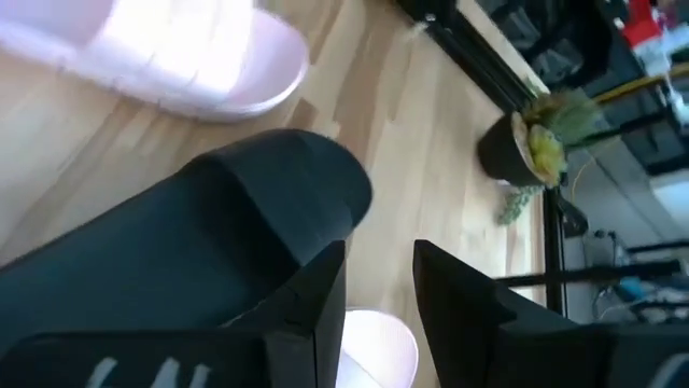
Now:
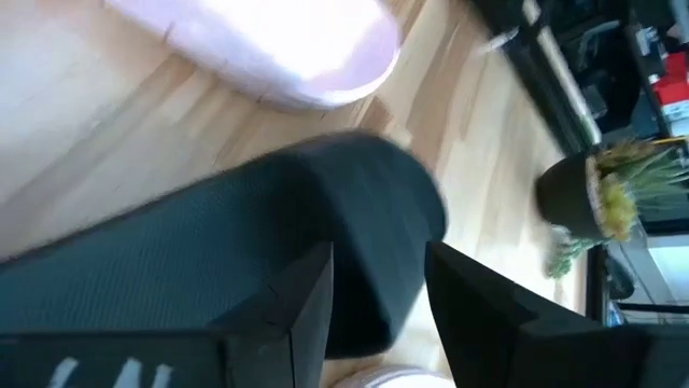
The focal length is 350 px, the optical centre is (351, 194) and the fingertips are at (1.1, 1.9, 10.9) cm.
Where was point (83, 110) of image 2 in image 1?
[60, 151]
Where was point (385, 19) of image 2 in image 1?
[292, 37]
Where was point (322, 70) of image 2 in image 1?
[242, 89]
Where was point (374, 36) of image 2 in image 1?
[284, 52]
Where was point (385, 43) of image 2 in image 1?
[294, 56]
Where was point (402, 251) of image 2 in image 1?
[318, 227]
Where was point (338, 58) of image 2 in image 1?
[254, 75]
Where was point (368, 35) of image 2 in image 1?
[278, 51]
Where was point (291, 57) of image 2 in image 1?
[213, 84]
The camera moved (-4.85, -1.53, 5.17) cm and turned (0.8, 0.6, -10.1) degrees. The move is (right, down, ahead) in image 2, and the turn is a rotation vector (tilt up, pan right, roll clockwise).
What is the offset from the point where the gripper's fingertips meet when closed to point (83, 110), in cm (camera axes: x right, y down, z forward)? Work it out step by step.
Match in image 1: (60, 151)
Lens distortion: small, but the parallax is too slight for a reliable depth
Depth by eye ≈ 12.9 cm
Right of the camera ≈ -10.1 cm
Down from the camera ≈ -3.1 cm
Offset = (right, down, depth) - fingertips = (-10.1, -3.1, 12.9) - (1.1, 1.9, 10.9) = (-11.2, -5.0, 2.0) cm
Between the fingers? no
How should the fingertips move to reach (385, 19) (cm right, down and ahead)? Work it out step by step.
Match in image 1: (292, 37)
Lens distortion: small
Without the rotation = (292, 37) rotated by (-0.8, -0.6, 10.1) degrees = (317, 34)
Disparity in x = 317 - 385 = -68 px
Pixels from centre = 317 - 351 = -34 px
Depth = (focal length * move right - pixels from centre * move ahead) / disparity = (350 * (-4.85) - (-34) * 5.17) / (-68) = (-1697.5 - (-175.78)) / (-68) = -1521.72 / (-68) = 22.4 cm
Right of the camera = (x - centre x) * depth / focal length = (385 - 351) * 22.4 / 350 = 2.2 cm
Down from the camera = (y - centre y) * depth / focal length = (19 - 194) * 22.4 / 350 = -11.2 cm
Offset = (right, down, depth) - fingertips = (2.2, -11.2, 22.4) - (1.1, 1.9, 10.9) = (1.1, -13.1, 11.5) cm
Between the fingers? no
